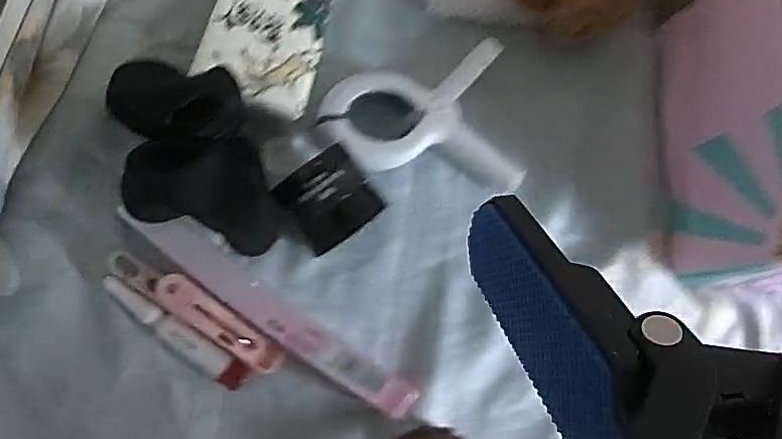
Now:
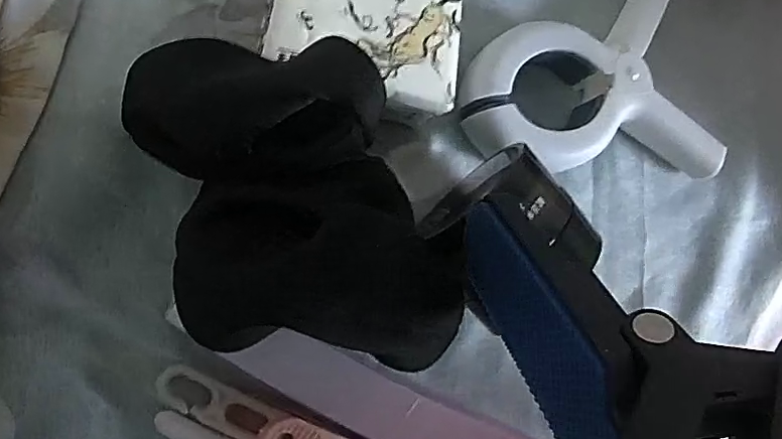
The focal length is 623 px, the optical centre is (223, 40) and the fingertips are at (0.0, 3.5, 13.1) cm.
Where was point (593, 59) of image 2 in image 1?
[412, 98]
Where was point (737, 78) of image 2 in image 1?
[564, 126]
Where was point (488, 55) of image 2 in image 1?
[336, 89]
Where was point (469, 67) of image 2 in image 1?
[324, 95]
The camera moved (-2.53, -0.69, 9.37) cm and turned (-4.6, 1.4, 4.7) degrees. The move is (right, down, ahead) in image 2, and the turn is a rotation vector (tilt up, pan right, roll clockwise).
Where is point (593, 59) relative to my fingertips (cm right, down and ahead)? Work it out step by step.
In image 1: (412, 98)
Lens distortion: too large to triangulate
Depth by eye: about 13.9 cm
Right of the camera: about 9.5 cm
Down from the camera: about 0.5 cm
From the fingertips = (right, down, depth) - fingertips = (9.5, 0.5, 13.9) - (0.0, 3.5, 13.1) = (9.5, -3.0, 0.8) cm
Would the fingertips close on that exact spot? no
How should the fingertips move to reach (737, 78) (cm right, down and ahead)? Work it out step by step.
In image 1: (564, 126)
Lens distortion: too large to triangulate
Depth by eye: about 14.4 cm
Right of the camera: about 16.0 cm
Down from the camera: about 1.2 cm
From the fingertips = (right, down, depth) - fingertips = (16.0, 1.2, 14.4) - (0.0, 3.5, 13.1) = (16.0, -2.3, 1.3) cm
Would the fingertips close on that exact spot? no
